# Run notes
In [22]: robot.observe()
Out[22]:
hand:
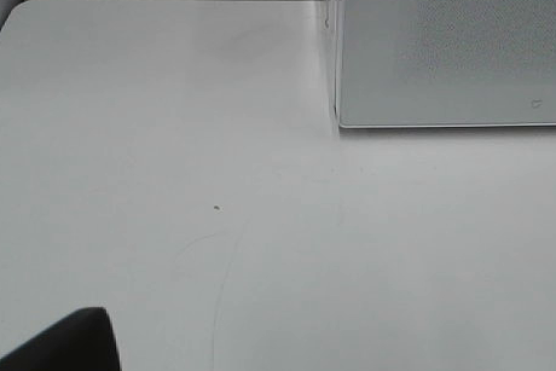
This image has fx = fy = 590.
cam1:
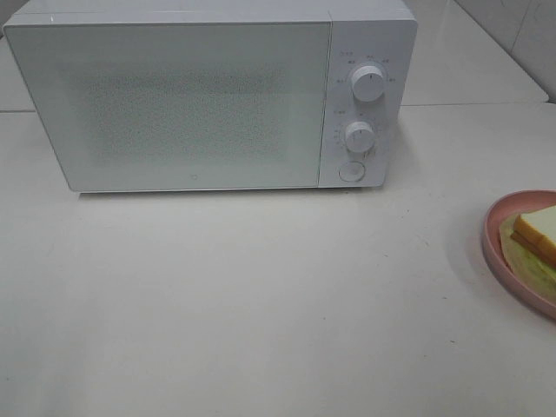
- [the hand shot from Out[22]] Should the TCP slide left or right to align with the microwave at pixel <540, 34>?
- right
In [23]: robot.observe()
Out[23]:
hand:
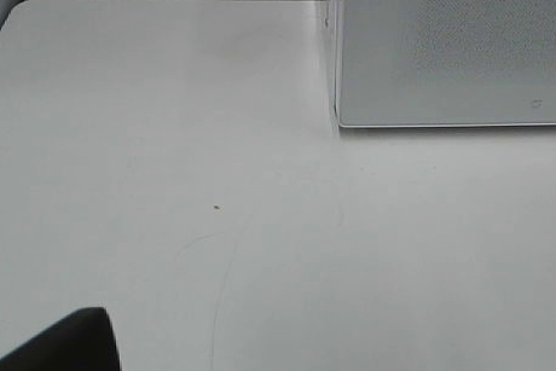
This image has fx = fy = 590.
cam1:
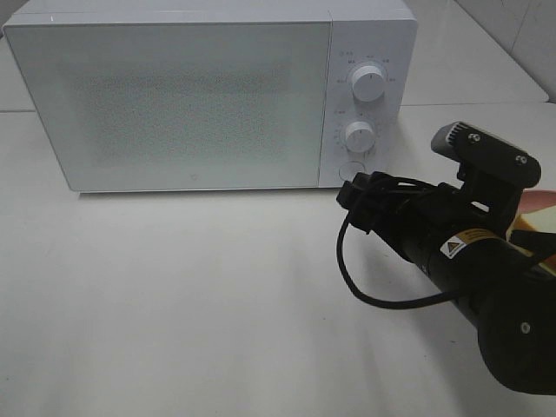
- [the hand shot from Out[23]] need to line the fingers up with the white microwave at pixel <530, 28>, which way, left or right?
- right
